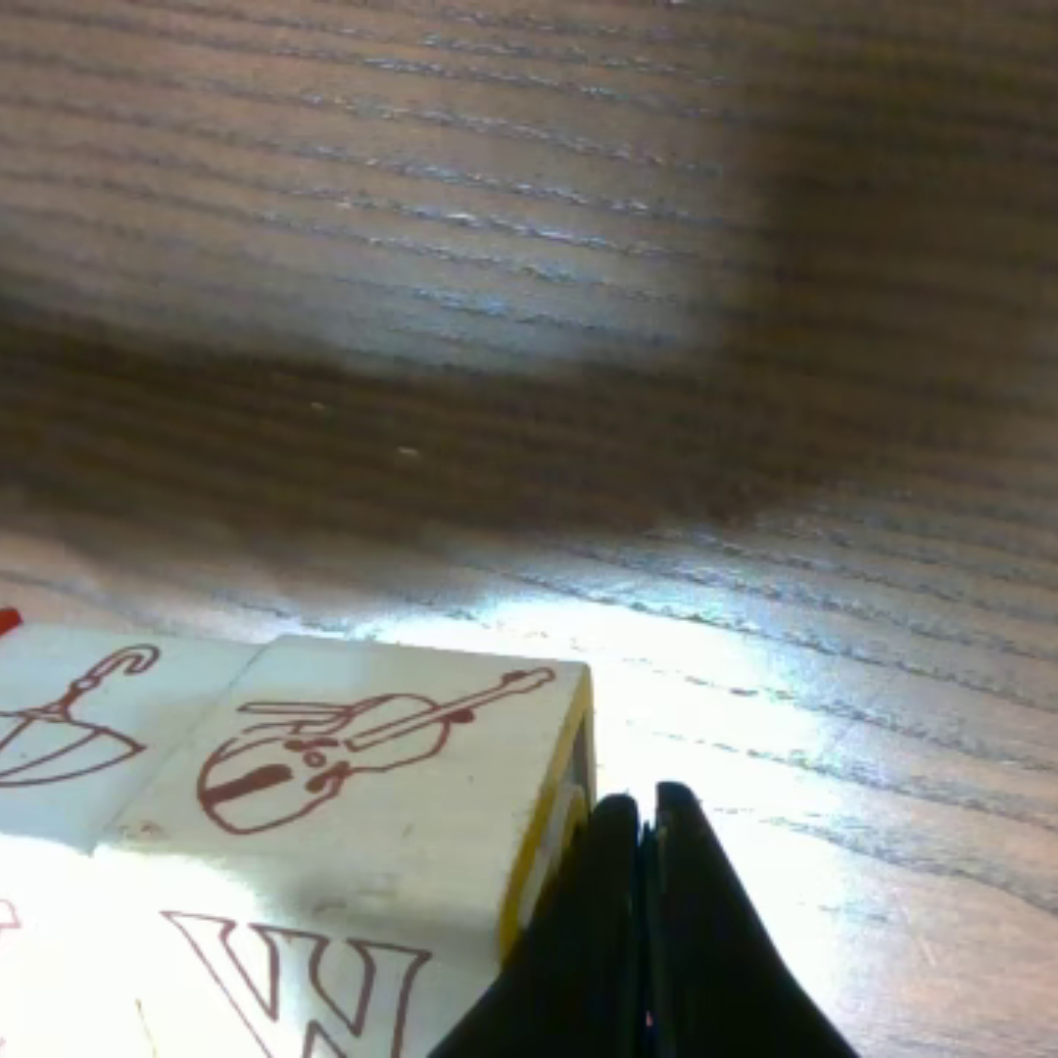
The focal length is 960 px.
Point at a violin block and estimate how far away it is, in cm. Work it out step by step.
Location: (330, 850)
Opposite edges: (101, 847), (562, 847)
Apparent size = 562 - 101 = 461 px
Actual size ~ 3.7 cm
Depth = focal length * actual size / apparent size = 960 * 3.7 / 461 = 7.7 cm
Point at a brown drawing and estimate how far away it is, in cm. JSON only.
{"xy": [280, 997], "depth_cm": 7.7}
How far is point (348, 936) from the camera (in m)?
0.07
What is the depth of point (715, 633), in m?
0.13
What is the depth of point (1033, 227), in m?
0.11
